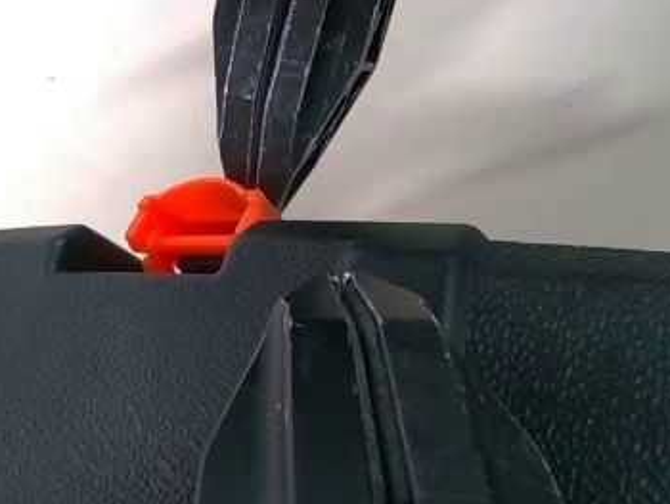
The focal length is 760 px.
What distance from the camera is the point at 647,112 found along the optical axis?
0.167 meters

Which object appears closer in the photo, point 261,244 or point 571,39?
point 261,244

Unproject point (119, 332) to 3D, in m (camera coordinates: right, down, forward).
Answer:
(-0.037, 0.014, 0.128)

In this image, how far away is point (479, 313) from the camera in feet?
0.366

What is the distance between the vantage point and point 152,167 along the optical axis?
212 millimetres

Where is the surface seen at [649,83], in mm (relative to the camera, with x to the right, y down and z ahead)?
(69, -37, 170)

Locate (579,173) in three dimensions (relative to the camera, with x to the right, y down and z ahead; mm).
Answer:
(52, -17, 165)

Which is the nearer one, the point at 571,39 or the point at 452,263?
the point at 452,263

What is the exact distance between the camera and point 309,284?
0.334 ft

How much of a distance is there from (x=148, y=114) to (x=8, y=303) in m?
0.098

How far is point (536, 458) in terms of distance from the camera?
0.243 ft

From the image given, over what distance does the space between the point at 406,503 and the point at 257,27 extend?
0.099 m

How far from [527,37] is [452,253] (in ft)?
0.311

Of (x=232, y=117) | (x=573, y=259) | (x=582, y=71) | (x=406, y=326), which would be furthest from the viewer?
(x=582, y=71)

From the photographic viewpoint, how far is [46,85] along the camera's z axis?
0.253m

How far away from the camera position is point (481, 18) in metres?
0.197

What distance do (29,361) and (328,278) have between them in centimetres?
6.1

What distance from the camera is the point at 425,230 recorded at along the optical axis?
0.397 feet

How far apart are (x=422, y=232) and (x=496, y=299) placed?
17 millimetres

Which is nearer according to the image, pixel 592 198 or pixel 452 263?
pixel 452 263

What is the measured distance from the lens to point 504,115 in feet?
0.590

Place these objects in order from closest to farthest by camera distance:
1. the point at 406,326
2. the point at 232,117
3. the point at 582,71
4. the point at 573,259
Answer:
the point at 406,326 → the point at 573,259 → the point at 232,117 → the point at 582,71
